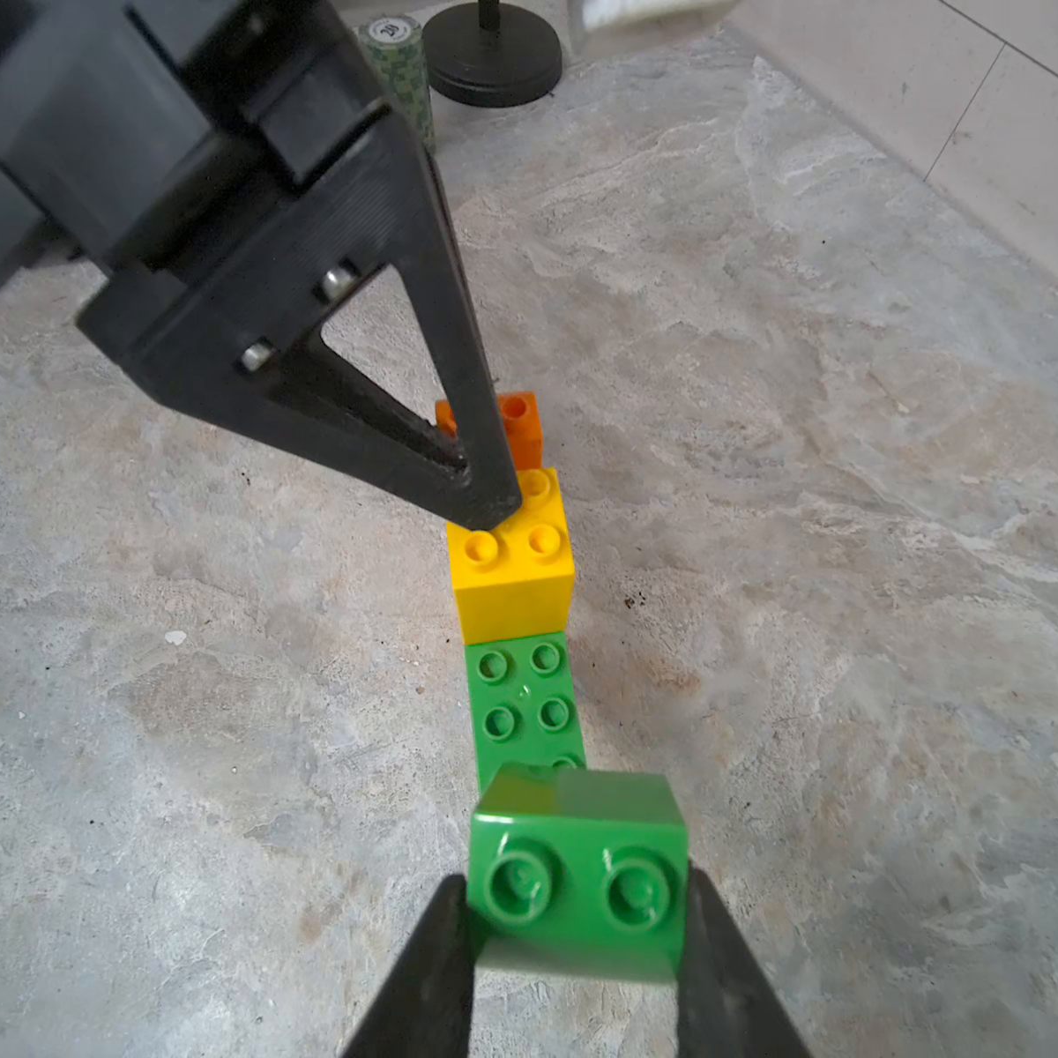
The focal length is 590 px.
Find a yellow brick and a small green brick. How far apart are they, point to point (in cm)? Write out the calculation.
Yellow brick: pixel (514, 567), depth: about 15.7 cm
Small green brick: pixel (579, 839), depth: about 8.9 cm
Offset in the image plane: about 4.0 cm
Depth offset = 15.7 - 8.9 = 6.8 cm
Straight-line distance = sqrt(offset in the image plane^2 + depth offset^2) = sqrt(4.0^2 + 6.8^2) = 7.9 cm
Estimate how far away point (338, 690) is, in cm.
27.9
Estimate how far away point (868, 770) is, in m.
0.277
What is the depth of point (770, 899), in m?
0.251
